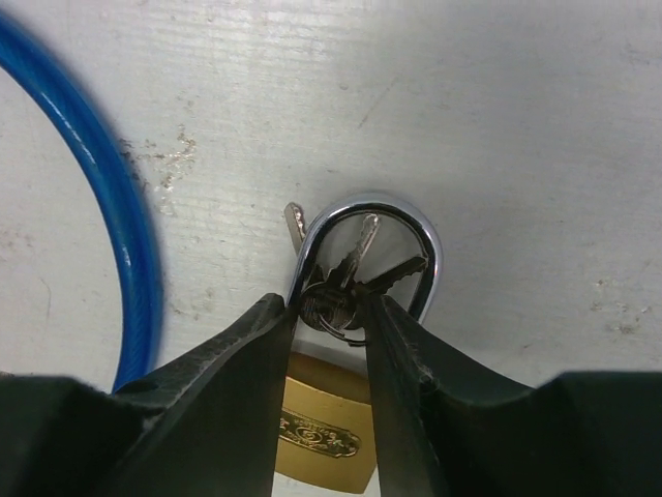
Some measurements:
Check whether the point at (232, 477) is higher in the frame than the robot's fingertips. No
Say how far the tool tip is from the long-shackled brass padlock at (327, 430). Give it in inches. Approx. 2.0 inches
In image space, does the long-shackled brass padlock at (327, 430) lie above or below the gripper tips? Below
